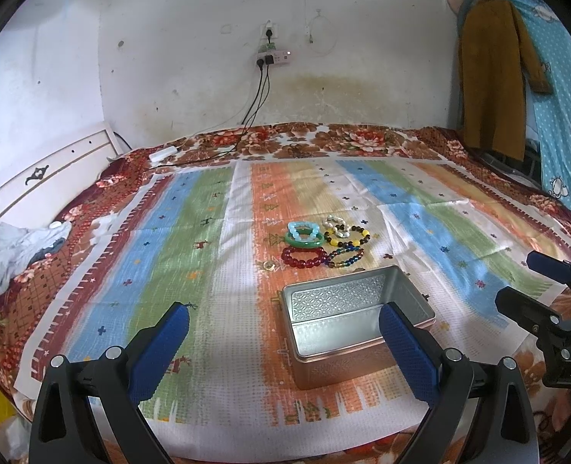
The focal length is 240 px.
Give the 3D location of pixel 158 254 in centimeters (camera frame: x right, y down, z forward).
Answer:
(-24.2, 4.2, 40.1)

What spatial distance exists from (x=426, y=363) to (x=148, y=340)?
0.10 meters

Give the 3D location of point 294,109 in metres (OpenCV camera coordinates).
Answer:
(0.047, -0.622, 1.081)

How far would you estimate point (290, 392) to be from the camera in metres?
0.20

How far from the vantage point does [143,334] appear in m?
0.07

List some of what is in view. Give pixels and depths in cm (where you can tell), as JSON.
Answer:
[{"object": "striped cloth", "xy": [187, 255], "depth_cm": 39.8}, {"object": "floral blanket", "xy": [356, 140], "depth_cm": 101.9}, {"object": "wall socket", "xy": [276, 54], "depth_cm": 89.2}, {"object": "white headboard", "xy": [38, 178]}, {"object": "small gold ring", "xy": [268, 265]}]

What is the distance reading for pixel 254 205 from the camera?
56.6 centimetres

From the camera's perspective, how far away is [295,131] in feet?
3.52

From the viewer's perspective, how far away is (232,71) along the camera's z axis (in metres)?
0.94

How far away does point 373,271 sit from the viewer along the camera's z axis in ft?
0.82

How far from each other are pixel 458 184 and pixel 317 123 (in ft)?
2.43

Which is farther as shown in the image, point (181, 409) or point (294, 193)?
point (294, 193)

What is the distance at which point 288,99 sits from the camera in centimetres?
105.0

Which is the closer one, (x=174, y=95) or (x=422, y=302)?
(x=422, y=302)

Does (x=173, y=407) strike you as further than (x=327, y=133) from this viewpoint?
No

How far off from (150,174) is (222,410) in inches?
35.97

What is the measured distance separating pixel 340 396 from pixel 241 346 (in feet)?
0.41

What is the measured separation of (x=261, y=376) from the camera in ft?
0.70
